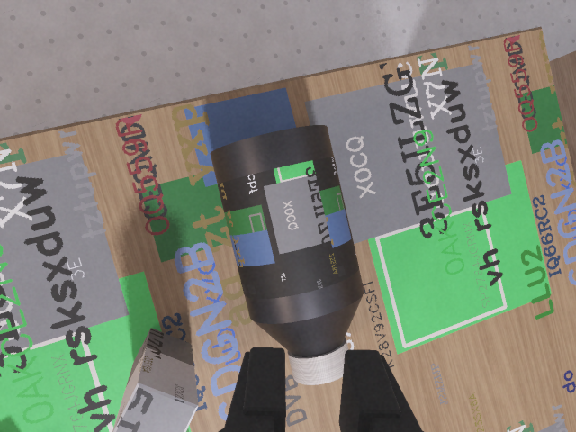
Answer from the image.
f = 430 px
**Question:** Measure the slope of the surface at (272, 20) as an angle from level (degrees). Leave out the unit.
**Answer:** 0

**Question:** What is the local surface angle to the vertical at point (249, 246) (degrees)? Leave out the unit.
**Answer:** 35

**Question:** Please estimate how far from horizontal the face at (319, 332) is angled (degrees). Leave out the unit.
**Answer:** 35

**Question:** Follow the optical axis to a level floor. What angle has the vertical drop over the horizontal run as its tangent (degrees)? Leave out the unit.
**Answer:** 76

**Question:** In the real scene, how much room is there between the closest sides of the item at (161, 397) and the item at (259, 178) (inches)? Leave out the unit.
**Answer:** 1.3

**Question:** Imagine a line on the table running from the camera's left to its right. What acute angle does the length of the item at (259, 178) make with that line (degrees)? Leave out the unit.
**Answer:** 76

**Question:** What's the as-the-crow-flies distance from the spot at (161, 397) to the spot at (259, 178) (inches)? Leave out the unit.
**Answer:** 3.6

